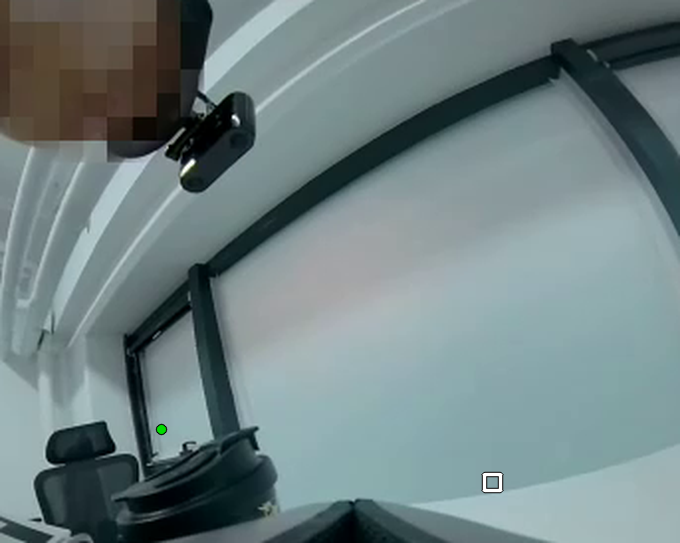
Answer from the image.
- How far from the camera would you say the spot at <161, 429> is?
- 1408 mm
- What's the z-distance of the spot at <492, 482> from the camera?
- 611 mm
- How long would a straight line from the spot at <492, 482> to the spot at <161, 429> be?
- 1687 mm
